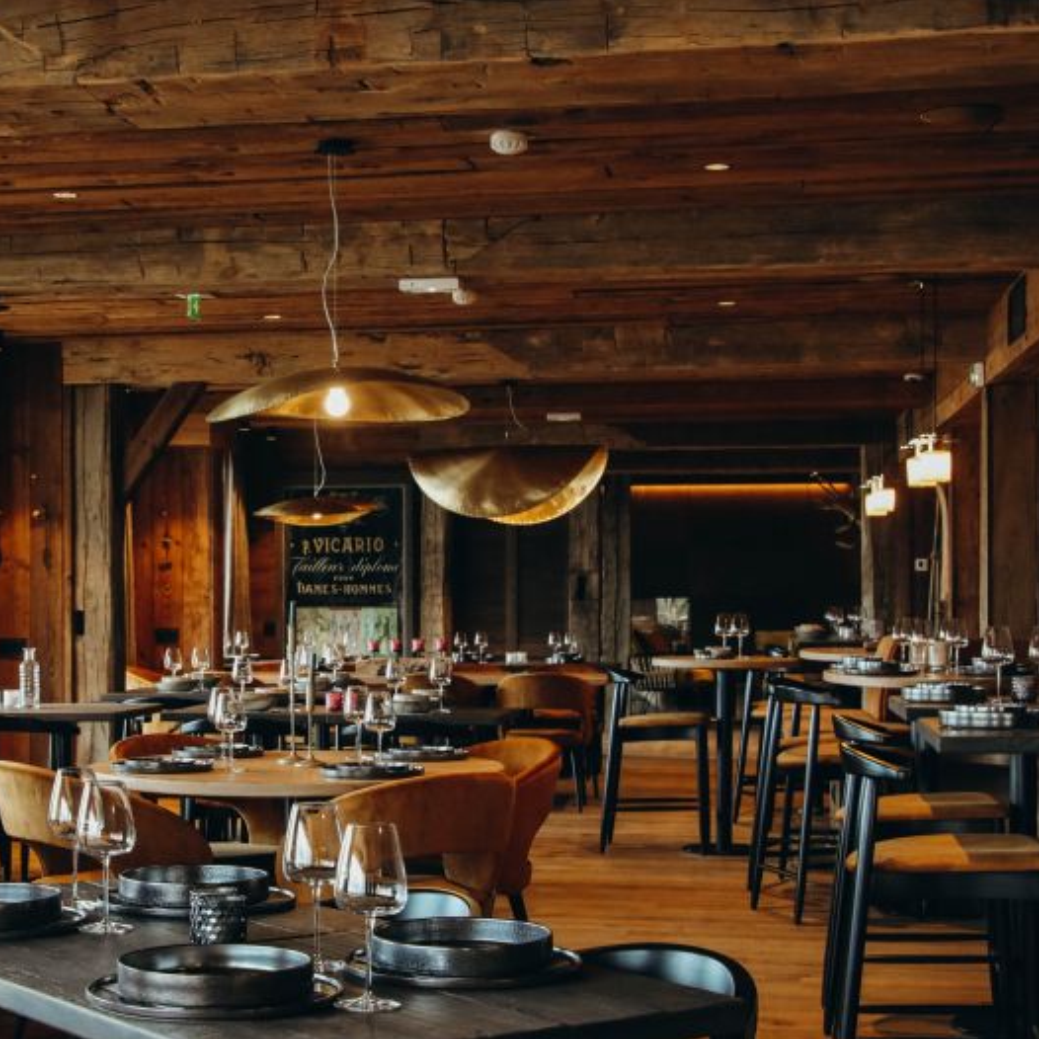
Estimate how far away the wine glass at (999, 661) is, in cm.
725.8
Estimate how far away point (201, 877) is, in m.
3.213
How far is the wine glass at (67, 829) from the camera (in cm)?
294.5
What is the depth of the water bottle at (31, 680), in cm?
850.0
